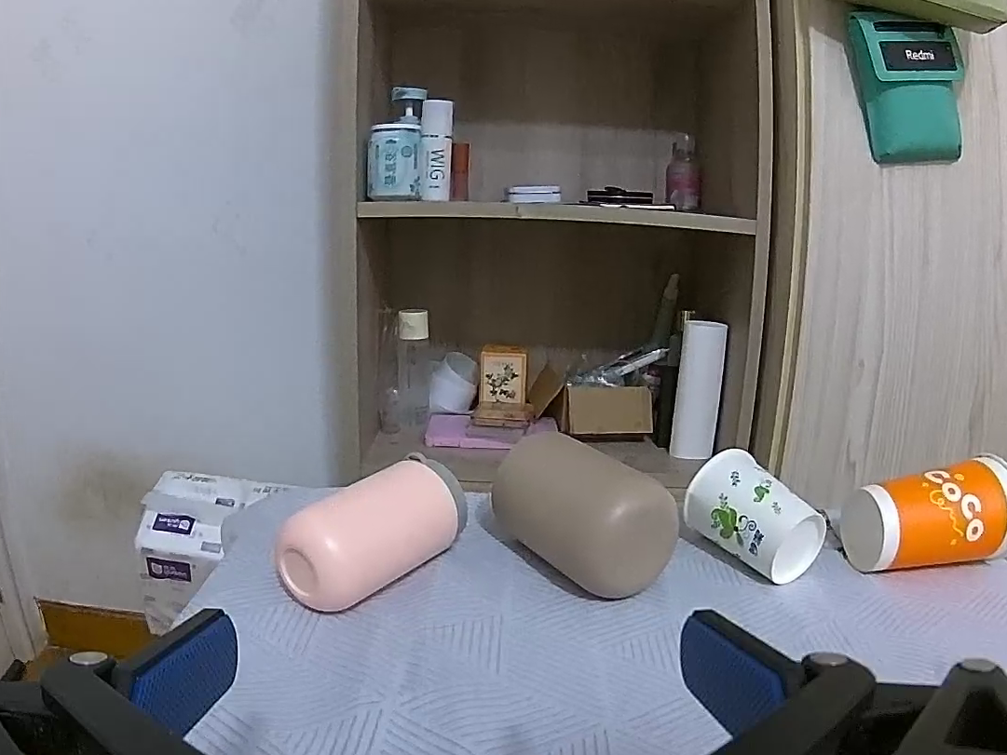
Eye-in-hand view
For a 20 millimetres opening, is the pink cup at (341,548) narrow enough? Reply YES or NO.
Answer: NO
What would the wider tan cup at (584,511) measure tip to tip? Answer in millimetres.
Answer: 121
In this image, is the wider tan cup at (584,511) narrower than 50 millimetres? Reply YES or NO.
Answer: NO
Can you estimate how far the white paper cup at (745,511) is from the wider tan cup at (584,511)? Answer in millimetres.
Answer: 118
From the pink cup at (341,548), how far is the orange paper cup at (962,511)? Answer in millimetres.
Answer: 423
